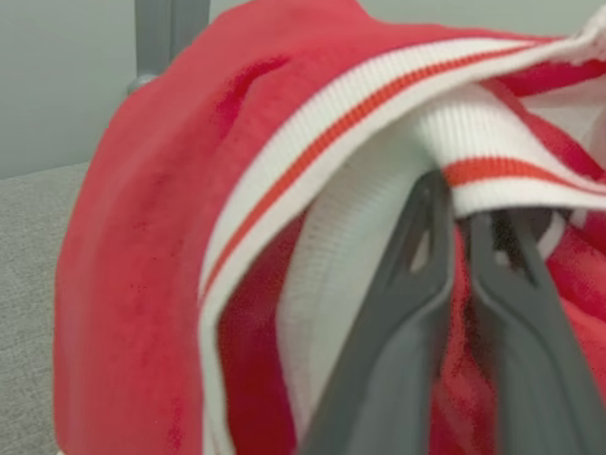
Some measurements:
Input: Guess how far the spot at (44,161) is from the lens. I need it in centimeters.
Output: 75.1 centimeters
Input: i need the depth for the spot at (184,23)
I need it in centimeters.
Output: 70.1 centimeters
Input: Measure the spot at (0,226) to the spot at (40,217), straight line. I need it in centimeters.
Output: 2.0 centimeters
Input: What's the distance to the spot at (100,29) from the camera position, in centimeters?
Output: 66.8 centimeters
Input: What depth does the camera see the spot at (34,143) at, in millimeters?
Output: 732 millimeters
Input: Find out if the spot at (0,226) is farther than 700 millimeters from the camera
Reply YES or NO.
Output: NO
